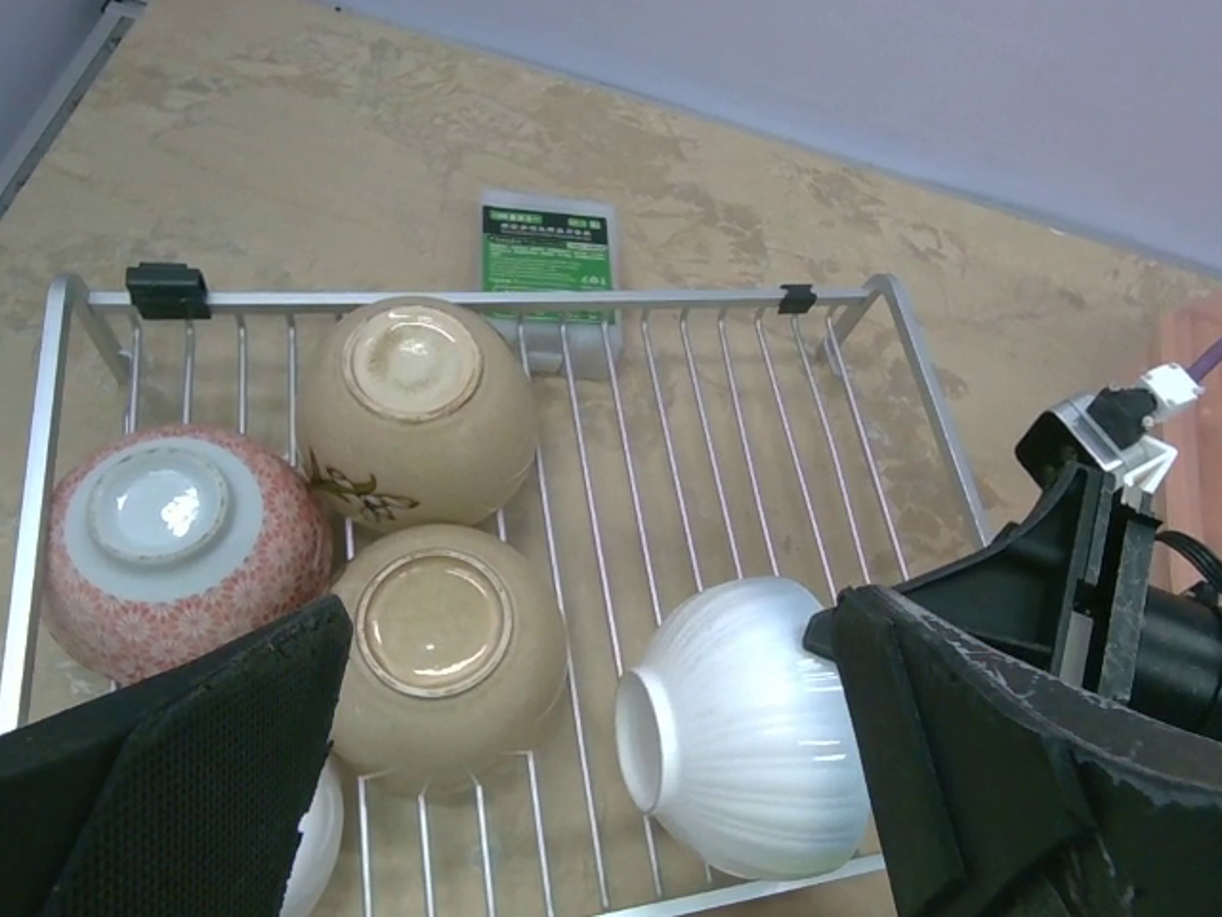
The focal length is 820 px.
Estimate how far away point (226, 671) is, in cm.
10.2
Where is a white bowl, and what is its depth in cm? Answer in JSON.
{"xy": [739, 759], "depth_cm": 28.4}
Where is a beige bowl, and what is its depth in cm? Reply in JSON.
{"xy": [419, 434], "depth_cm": 34.2}
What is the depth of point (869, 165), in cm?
66.5
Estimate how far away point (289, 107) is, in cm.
53.7
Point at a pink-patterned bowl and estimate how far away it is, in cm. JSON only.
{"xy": [188, 524], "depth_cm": 30.7}
